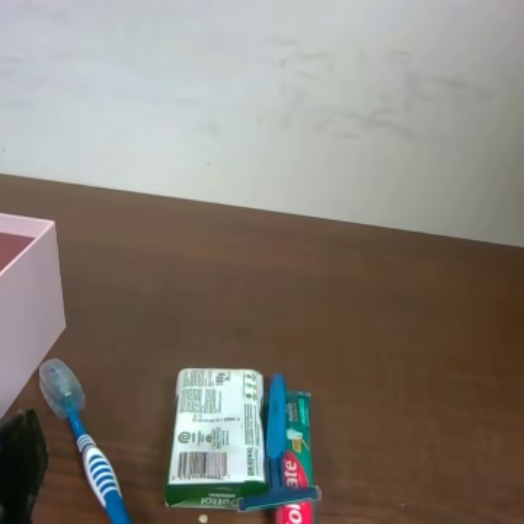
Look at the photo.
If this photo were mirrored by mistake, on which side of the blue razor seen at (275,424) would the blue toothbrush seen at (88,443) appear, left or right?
right
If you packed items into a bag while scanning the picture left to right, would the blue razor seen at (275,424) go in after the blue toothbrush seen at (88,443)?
yes
